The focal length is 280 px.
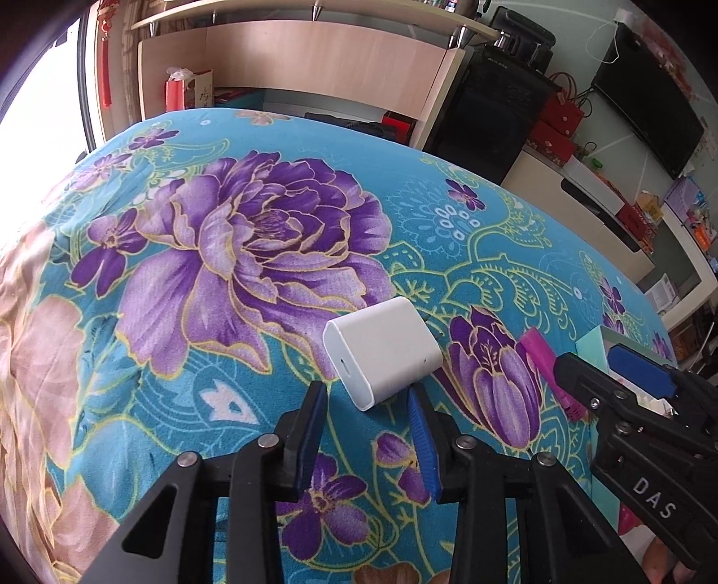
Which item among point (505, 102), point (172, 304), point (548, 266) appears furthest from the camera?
point (505, 102)

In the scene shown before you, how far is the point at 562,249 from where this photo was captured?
0.859 ft

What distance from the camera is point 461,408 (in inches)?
5.52

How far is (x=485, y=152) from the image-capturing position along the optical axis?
935 mm

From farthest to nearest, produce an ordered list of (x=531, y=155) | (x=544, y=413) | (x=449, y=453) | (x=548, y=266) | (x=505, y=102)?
(x=531, y=155) > (x=505, y=102) > (x=548, y=266) > (x=544, y=413) > (x=449, y=453)

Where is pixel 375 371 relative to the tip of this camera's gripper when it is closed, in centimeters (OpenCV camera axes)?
(0.5, -1.2, -1.9)

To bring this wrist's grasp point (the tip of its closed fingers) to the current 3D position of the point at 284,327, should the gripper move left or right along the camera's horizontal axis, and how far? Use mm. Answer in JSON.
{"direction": "left", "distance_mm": 41}

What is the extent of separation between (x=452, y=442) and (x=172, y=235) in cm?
19.5

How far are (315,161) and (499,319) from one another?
20.9 centimetres

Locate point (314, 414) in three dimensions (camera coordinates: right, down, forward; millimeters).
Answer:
(-18, 34, 92)

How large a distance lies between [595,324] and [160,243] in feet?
1.283

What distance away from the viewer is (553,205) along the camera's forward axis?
1.040 metres

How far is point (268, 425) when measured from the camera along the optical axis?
10.9 cm

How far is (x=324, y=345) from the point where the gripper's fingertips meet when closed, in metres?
0.030

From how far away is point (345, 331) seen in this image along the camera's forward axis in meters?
0.117

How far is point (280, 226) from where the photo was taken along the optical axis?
0.174 metres

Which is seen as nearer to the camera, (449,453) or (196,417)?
(449,453)

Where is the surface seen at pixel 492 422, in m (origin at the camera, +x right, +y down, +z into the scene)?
(0.074, 0.061, 0.139)

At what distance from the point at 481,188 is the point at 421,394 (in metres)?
0.258

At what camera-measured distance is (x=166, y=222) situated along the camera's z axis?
15.0 centimetres

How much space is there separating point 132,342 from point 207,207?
0.360ft

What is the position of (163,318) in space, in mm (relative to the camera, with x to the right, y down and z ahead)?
(-108, 1, 119)

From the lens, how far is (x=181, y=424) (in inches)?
3.81

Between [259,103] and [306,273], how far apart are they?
163.2 centimetres

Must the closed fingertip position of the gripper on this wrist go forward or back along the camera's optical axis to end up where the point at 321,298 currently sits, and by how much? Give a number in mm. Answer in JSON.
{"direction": "forward", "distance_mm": 21}

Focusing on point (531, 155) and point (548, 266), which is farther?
point (531, 155)

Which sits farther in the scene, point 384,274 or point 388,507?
point 384,274
